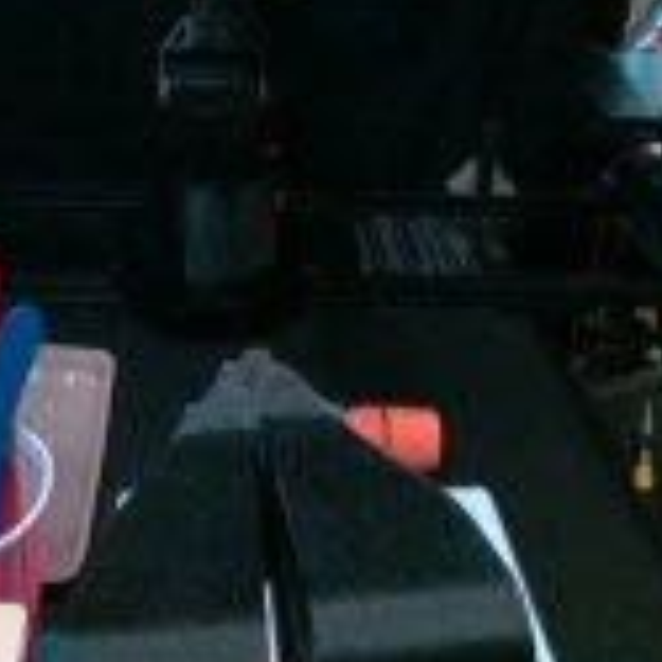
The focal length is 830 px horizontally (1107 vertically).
What distance separates the spot at (511, 177) from the camera?
883 mm.
Please tell me the depth of the spot at (558, 71) as seen from the camera.
843 mm.
I want to know how far the spot at (267, 272) is from the camera.
704 mm.
Give the depth of the spot at (357, 129) relative to the camera.
848 mm.
Which is more close to camera, the spot at (336, 564) or the spot at (495, 288)?
The spot at (336, 564).
Find out if the spot at (325, 526) is farther than 70 mm from the camera
Yes.
Kindly provide the distance between the spot at (511, 177) and the spot at (325, 526).
824 mm.
